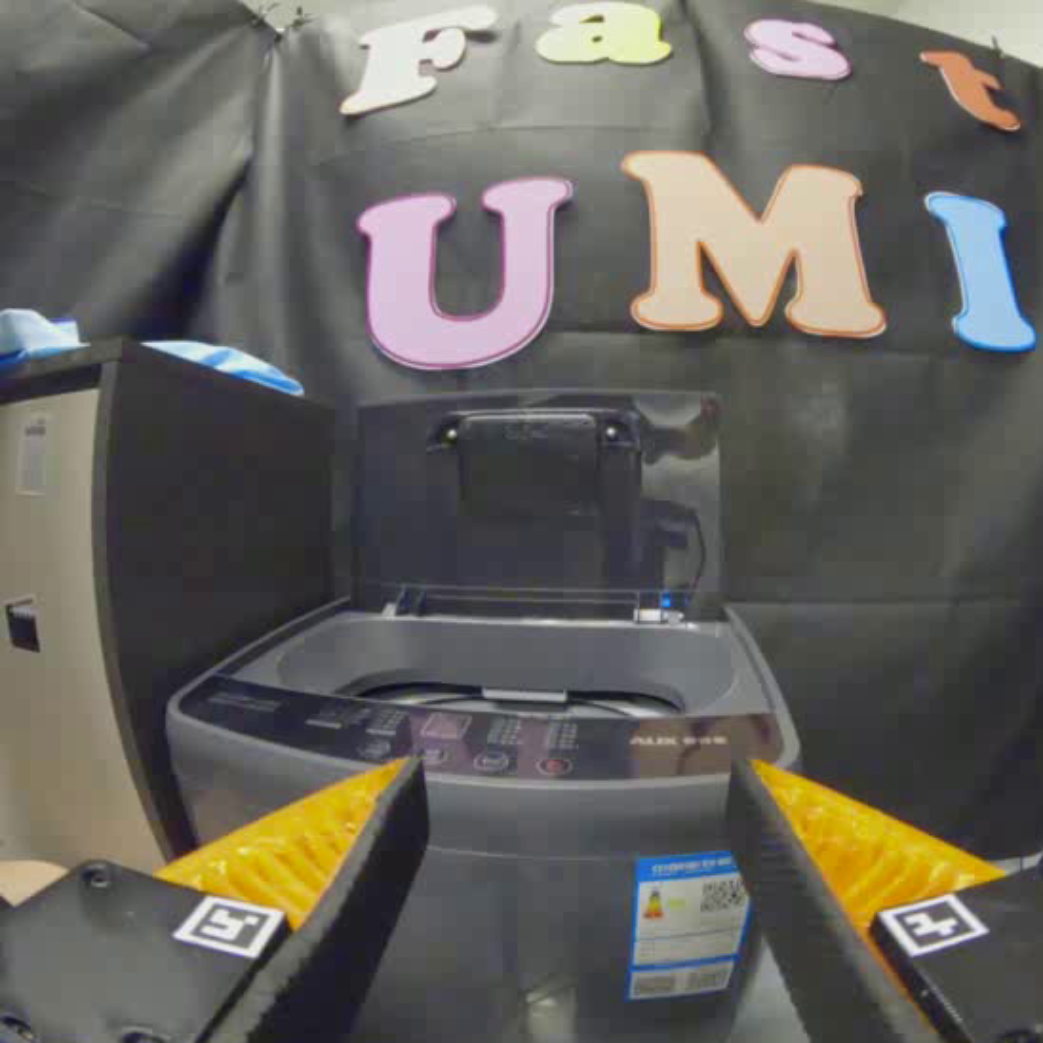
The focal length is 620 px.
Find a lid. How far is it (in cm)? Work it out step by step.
Pixel: (541, 493)
Endpoints: (356, 500), (719, 507)
Size in the image = sqrt((719 - 356)^2 + (507 - 500)^2) = 363 px
Real size ≈ 33.9 cm
Depth = focal length * real size / size in the image = 620 * 33.9 / 363 = 57.9 cm
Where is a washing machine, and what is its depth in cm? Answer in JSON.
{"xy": [531, 655], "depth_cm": 52.1}
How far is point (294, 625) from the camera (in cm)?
47.3
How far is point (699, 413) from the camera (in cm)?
53.7
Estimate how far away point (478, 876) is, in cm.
24.5
